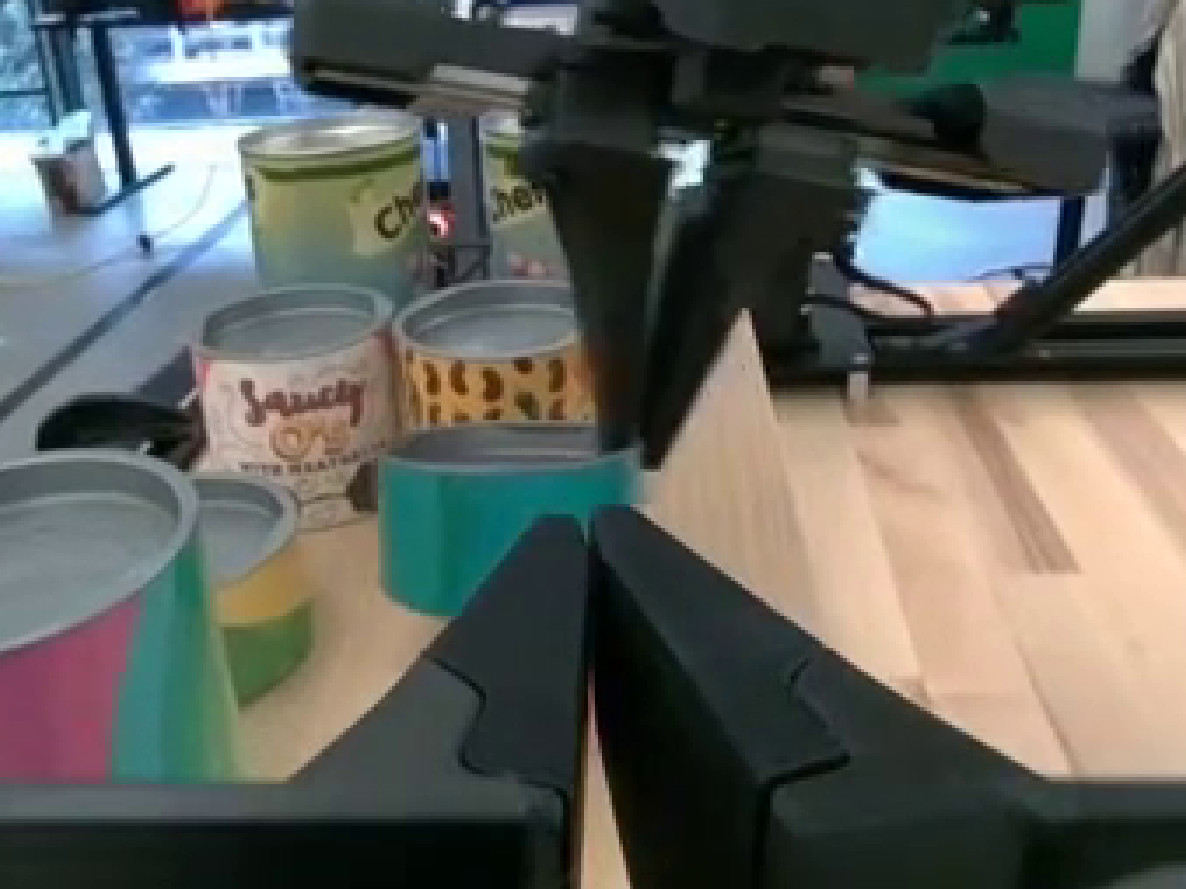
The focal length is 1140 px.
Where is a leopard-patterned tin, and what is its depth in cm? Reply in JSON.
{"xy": [498, 358], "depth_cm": 31.1}
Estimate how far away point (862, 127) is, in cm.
25.6
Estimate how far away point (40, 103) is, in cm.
497.2
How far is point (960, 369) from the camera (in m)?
0.729
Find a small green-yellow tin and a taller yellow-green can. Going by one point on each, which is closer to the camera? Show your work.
Small green-yellow tin: pixel (260, 579), depth ≈ 26.8 cm
Taller yellow-green can: pixel (334, 194), depth ≈ 38.8 cm
Compare the depths: 26.8 < 38.8
Closer: small green-yellow tin
